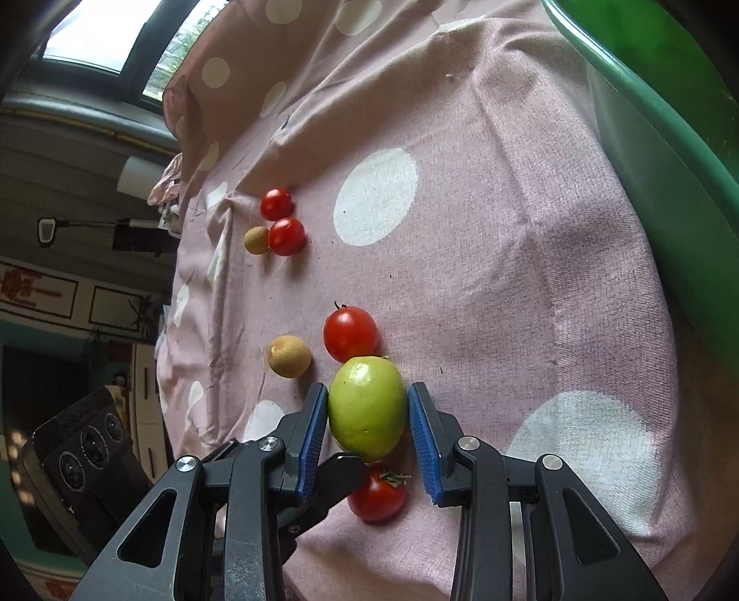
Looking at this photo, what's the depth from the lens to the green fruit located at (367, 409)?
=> 4.2 inches
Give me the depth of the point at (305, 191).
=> 8.6 inches
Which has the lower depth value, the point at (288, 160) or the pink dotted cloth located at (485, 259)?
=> the pink dotted cloth located at (485, 259)
